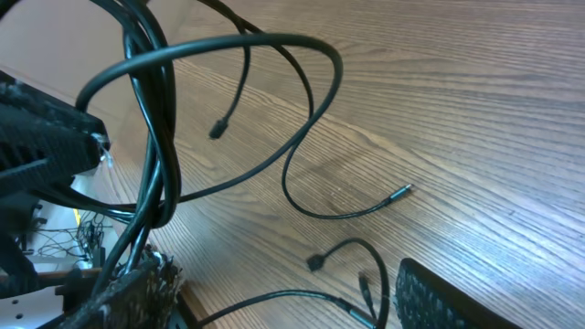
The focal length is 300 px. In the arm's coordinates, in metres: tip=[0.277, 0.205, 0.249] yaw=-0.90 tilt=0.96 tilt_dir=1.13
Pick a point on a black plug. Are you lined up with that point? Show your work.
Black plug: at (315, 260)
Going straight down, the gripper lands at: (428, 282)
Error right in the picture ≈ -0.128 m
Error up in the picture ≈ 0.026 m
Picture right, in the arm's axes = (cos(yaw), sin(yaw)) = (cos(-0.90), sin(-0.90)) = (0.622, -0.783)
Picture up, in the arm's axes = (-sin(yaw), cos(yaw)) = (0.783, 0.622)
Move = error right · picture right + error up · picture up = -0.128 · (0.622, -0.783) + 0.026 · (0.783, 0.622) = (-0.059, 0.116) m
New position = tip + move = (0.277, 0.205) + (-0.059, 0.116) = (0.218, 0.321) m
Length of the move = √((-0.059)² + 0.116²) = 0.130 m
Lined up (within 0.02 m)? 0.130 ≥ 0.02, so no
